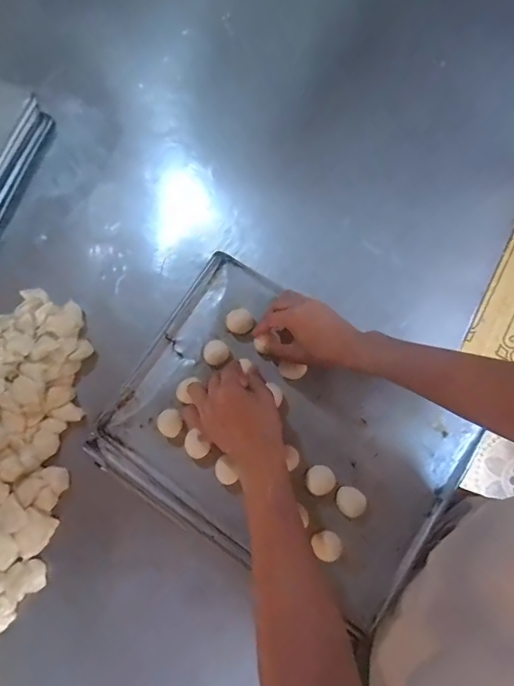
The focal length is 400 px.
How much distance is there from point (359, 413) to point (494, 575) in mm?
252

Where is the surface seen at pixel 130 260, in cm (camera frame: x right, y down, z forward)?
(-21.4, -13.9, 68.3)

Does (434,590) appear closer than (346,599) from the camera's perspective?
Yes

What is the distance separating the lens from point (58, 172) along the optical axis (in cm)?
72.7

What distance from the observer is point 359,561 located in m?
0.53

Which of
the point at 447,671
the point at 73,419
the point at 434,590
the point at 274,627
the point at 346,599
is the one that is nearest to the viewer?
the point at 447,671

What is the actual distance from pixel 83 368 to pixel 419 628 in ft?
1.87

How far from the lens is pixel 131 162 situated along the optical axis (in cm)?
75.0

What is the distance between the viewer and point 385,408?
0.57m

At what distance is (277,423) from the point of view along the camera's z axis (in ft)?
1.61

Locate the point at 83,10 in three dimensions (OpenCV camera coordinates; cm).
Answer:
(-34.1, -65.4, 79.4)

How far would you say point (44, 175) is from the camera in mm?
728

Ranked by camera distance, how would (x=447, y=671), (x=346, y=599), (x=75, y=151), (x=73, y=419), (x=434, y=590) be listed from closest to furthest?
(x=447, y=671) < (x=434, y=590) < (x=346, y=599) < (x=73, y=419) < (x=75, y=151)

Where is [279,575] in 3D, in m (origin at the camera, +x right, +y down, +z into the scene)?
(0.023, 0.231, 0.400)

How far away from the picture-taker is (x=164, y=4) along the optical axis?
0.82 m

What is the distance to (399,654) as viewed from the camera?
39.5cm

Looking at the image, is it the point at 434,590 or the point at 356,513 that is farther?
the point at 356,513

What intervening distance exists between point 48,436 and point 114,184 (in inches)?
18.02

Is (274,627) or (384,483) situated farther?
(384,483)

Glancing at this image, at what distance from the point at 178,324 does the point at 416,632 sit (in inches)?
18.54

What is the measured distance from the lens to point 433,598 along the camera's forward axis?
0.42m

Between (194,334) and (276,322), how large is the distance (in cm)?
14.1

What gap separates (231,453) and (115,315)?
1.096 feet
